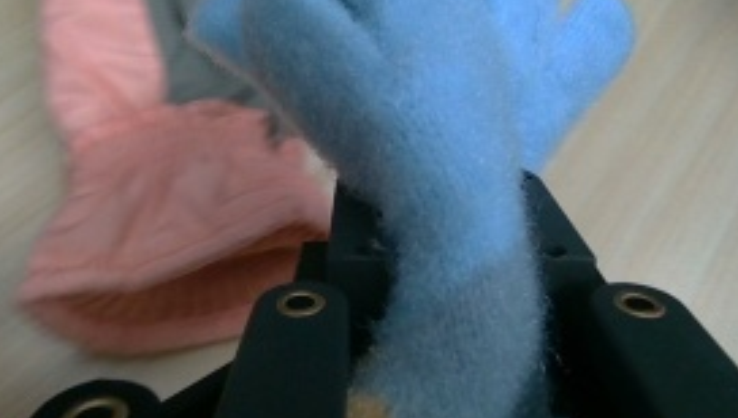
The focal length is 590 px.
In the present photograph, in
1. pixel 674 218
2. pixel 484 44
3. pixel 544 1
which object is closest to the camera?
pixel 484 44

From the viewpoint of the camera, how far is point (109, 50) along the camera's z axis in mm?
202

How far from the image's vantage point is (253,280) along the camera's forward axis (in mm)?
201

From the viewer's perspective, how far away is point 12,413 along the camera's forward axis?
0.191 metres

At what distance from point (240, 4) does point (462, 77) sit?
0.045 meters

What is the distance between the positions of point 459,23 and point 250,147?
10.5cm

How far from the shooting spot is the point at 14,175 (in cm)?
22.2

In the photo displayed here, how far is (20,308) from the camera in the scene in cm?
20.4

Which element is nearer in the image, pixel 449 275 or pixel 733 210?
pixel 449 275

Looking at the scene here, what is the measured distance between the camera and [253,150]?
197 mm

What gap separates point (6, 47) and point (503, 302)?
250 millimetres

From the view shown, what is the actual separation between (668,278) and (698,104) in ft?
0.347

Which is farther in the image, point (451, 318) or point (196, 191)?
point (196, 191)

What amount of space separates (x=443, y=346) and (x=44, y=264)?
137 millimetres

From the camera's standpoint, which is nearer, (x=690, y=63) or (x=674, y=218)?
(x=674, y=218)

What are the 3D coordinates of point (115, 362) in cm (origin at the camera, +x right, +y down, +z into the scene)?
(-8.5, 5.1, 20.2)

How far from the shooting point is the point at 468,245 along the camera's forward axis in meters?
0.083

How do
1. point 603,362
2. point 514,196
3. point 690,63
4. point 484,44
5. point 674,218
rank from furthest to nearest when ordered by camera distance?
point 690,63
point 674,218
point 484,44
point 514,196
point 603,362

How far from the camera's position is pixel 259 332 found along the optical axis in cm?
6.9

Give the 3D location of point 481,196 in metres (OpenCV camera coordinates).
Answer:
(0.017, -0.002, 0.086)

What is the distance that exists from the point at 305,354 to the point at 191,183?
0.422 ft

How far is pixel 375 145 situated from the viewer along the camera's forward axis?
0.298ft

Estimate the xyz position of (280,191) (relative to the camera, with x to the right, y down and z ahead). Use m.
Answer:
(-0.027, -0.006, 0.182)
